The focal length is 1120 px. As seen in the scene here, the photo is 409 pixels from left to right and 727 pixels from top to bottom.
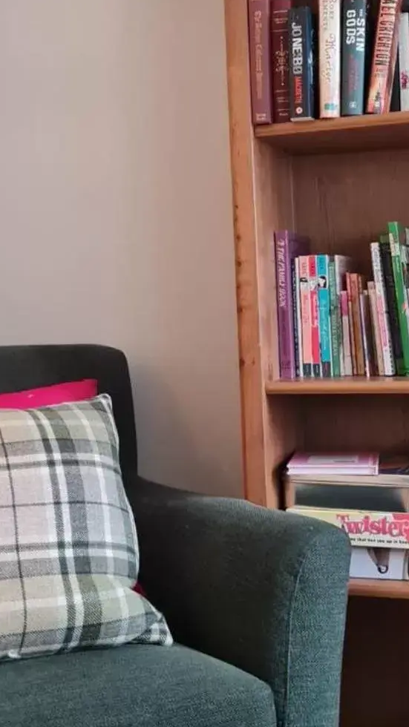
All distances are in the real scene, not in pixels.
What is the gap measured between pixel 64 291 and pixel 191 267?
291mm

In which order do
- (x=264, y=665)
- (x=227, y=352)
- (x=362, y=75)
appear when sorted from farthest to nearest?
1. (x=227, y=352)
2. (x=362, y=75)
3. (x=264, y=665)

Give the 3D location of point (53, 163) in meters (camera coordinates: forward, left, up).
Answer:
(2.39, 0.33, 0.43)

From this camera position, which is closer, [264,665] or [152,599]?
[264,665]

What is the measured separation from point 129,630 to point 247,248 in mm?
651

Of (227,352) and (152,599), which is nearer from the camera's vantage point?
(152,599)

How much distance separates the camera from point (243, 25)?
1.88 meters

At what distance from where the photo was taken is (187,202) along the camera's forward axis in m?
2.30

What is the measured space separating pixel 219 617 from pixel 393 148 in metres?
0.94

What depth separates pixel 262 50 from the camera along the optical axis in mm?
1891

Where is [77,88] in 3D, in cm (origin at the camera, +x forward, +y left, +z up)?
(237, 27, 59)

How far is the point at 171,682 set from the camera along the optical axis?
4.87 feet

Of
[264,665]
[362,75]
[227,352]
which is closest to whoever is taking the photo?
[264,665]

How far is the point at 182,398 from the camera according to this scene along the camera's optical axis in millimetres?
2325

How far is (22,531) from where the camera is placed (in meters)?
1.65

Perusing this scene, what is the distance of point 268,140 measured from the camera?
1966 millimetres

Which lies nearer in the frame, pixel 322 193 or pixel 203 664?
pixel 203 664

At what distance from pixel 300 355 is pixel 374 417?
0.91 ft

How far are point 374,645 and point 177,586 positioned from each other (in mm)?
533

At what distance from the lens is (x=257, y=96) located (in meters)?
1.89

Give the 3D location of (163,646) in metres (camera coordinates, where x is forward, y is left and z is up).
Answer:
(1.68, 0.06, -0.41)

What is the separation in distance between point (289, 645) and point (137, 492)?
0.56 metres

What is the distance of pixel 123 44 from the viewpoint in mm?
2331
